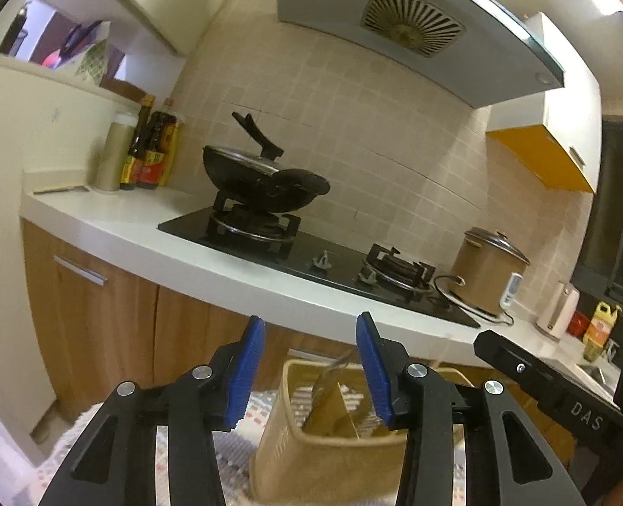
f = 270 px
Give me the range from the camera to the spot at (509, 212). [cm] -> 100.0
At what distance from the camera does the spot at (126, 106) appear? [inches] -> 21.2
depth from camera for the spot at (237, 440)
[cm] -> 22.5
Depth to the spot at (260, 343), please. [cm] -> 10.9
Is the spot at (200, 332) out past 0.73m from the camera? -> No.
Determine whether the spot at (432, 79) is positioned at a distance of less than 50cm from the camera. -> No.
